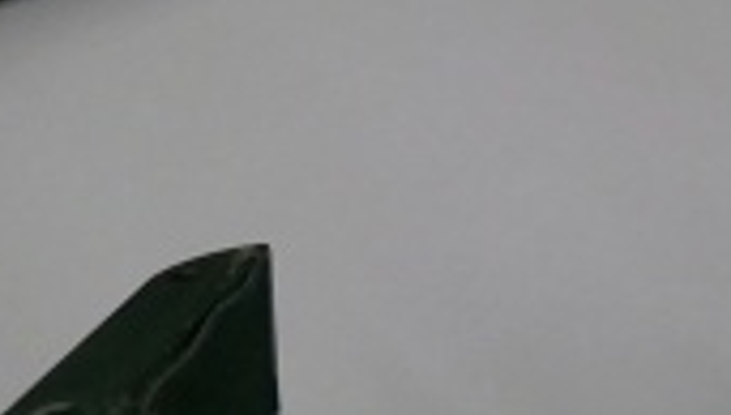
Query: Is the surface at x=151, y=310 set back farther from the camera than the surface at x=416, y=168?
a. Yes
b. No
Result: b
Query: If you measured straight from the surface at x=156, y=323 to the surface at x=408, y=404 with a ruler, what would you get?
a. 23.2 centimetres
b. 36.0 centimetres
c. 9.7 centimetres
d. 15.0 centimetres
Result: d
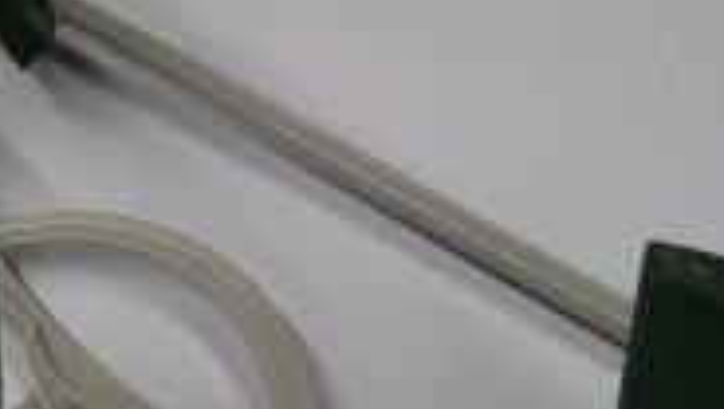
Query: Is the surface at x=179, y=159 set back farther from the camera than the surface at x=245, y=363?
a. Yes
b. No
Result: a
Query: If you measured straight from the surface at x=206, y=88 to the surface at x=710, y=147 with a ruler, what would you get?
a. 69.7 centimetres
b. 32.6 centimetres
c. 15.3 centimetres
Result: c
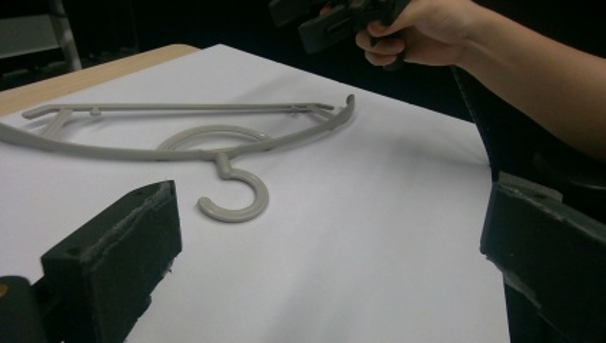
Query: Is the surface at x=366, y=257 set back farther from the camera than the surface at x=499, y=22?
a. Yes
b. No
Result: b
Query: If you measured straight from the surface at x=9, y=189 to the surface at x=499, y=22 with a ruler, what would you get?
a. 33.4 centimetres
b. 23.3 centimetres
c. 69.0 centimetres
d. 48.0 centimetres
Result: d
